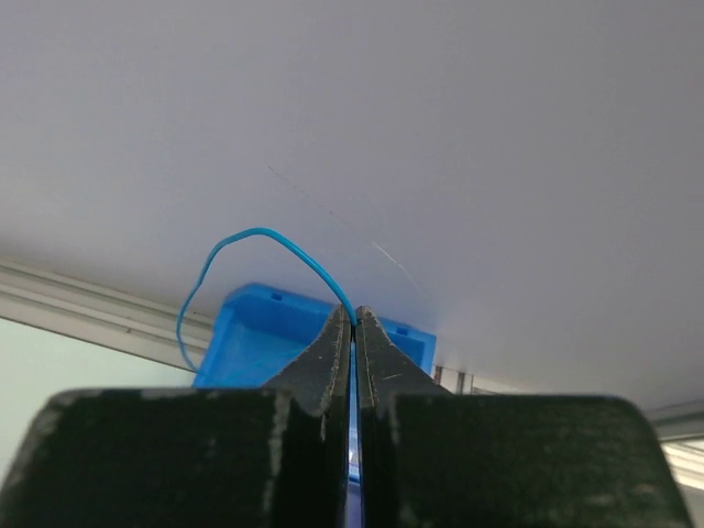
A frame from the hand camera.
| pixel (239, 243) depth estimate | 0.38 m |
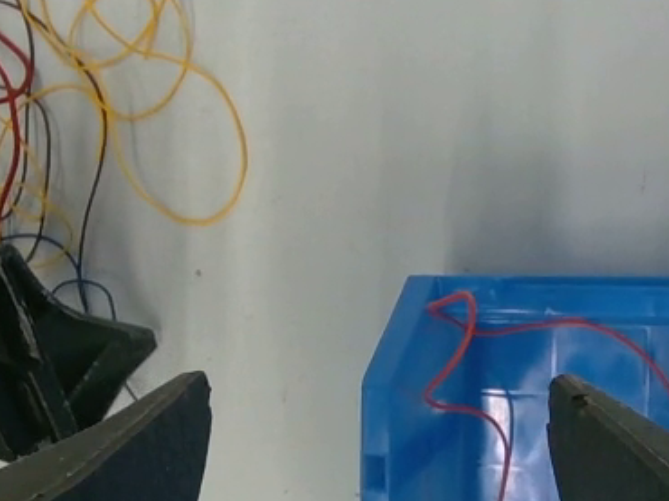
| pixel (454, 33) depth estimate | 0.34 m |
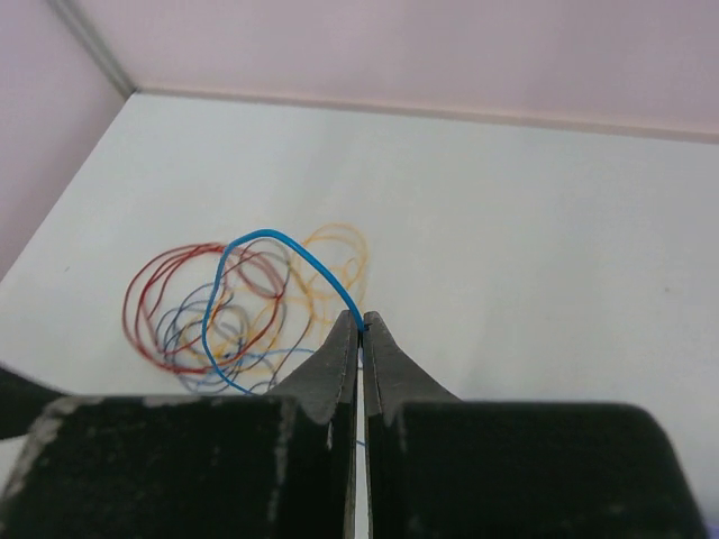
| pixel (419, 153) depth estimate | 0.67 m |
